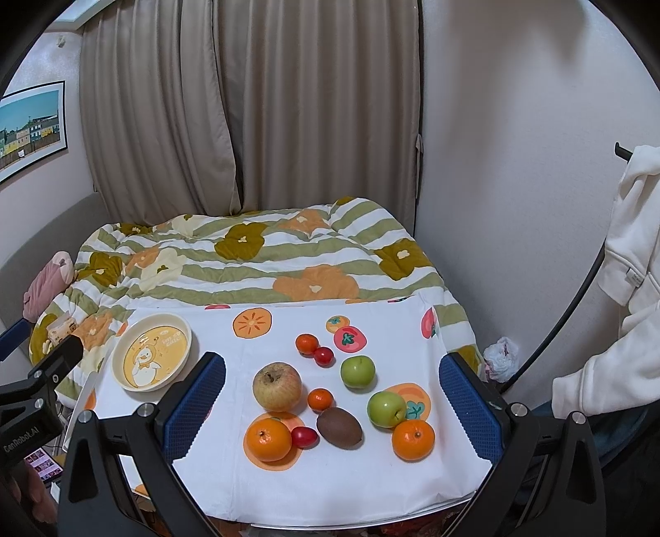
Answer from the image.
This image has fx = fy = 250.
If I'm looking through this camera, how far away is the brown kiwi at (339, 428) in cm?
Answer:
28.9
If I'm looking through this camera, how far away is the small orange tomato at (306, 344) in cm?
Answer:
41.4
If I'm looking through this camera, how far away is the striped floral quilt at (256, 264) in cm?
Answer:
97.5
If I'm looking through this camera, how far away is the red cherry tomato at (304, 437) in cm?
Answer:
29.0
If I'm looking through this camera, how far away is the big yellow-red apple at (277, 386) in cm?
Answer:
31.2
If I'm looking through this camera, how far away is the surface at (511, 117) in cm?
Answer:
52.8
What distance is the green apple at (387, 408) from the camera at in cm?
Answer:
29.9
Along the viewing direction, how far away is the surface at (275, 315) in cm?
Answer:
50.6
